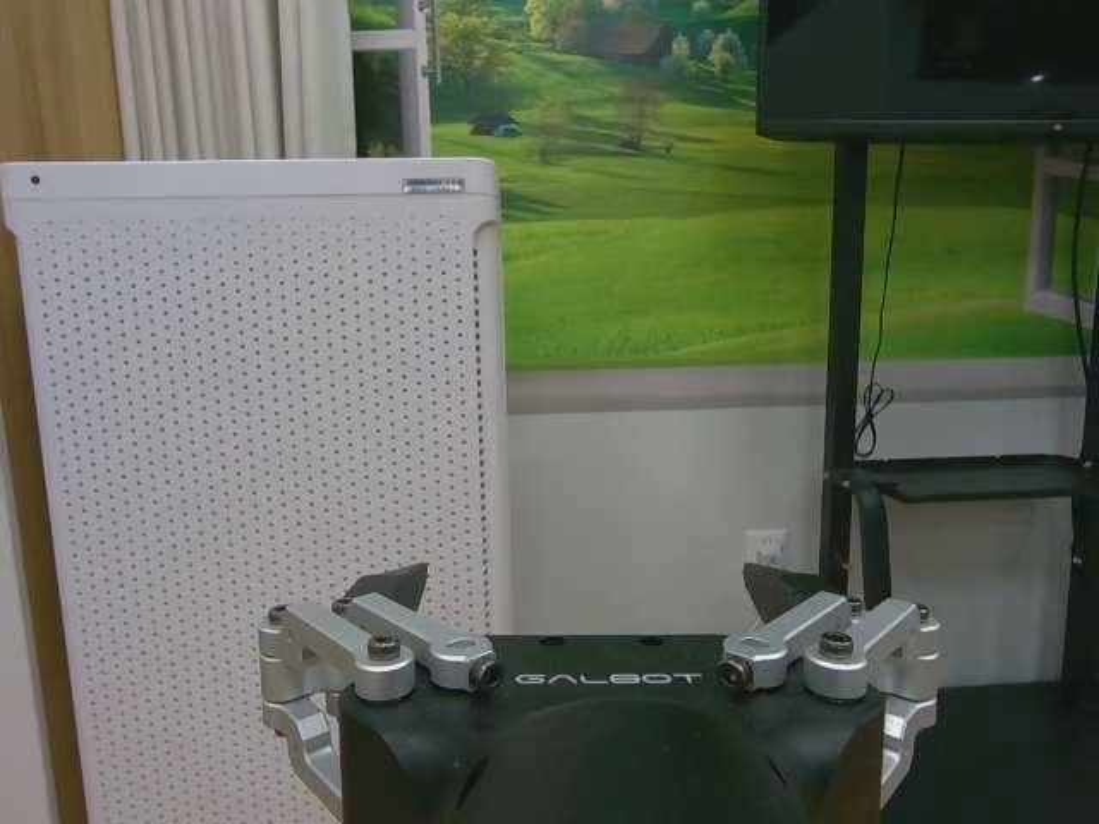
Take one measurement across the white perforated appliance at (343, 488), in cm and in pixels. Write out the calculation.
Physical span ≈ 54.9 cm
Edges: (49, 497), (503, 484)
Apparent span = sqrt((503 - 49)^2 + (497 - 484)^2) = 454 px
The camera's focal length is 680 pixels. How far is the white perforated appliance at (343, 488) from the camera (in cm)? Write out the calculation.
Depth = focal length * physical span / apparent span = 680 * 54.9 / 454 = 82.2 cm
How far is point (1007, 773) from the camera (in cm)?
116.6
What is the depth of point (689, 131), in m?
1.28
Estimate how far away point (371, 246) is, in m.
0.78
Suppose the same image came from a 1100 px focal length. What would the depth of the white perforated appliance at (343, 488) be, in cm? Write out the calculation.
Depth = focal length * physical span / apparent span = 1100 * 54.9 / 454 = 133.0 cm
